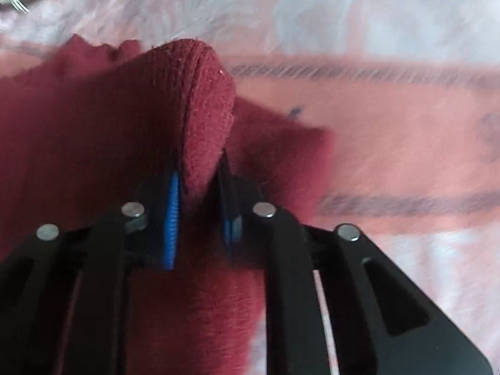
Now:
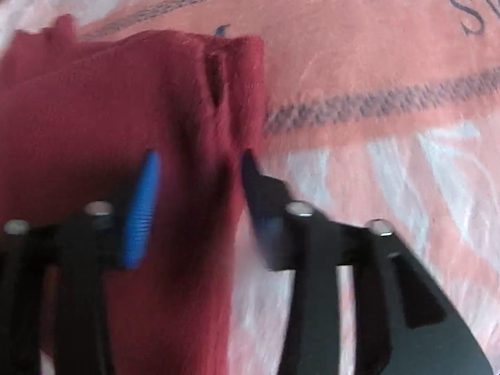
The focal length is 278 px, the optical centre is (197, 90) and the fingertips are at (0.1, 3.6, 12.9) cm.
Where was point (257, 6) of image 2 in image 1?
[331, 98]
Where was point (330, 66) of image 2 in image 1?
[379, 169]
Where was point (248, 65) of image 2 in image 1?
[322, 155]
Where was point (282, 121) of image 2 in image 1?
[335, 206]
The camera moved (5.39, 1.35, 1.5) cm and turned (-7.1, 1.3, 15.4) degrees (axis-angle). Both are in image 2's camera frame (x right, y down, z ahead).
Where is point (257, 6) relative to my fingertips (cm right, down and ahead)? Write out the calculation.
Same point in image 1: (331, 98)
Lens distortion: too large to triangulate
Depth by eye ≈ 18.9 cm
Right of the camera ≈ 4.2 cm
Down from the camera ≈ -6.0 cm
From the fingertips = (right, down, depth) - fingertips = (4.2, -6.0, 18.9) - (0.1, 3.6, 12.9) = (4.1, -9.6, 6.0) cm
Is that point where the fingertips would close? no
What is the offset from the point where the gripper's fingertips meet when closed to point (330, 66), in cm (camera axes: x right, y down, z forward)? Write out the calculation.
Same point in image 1: (379, 169)
Lens distortion: too large to triangulate
Depth by eye ≈ 15.0 cm
Right of the camera ≈ 7.8 cm
Down from the camera ≈ -1.4 cm
From the fingertips = (right, down, depth) - fingertips = (7.8, -1.4, 15.0) - (0.1, 3.6, 12.9) = (7.7, -5.0, 2.1) cm
Is that point where the fingertips would close? no
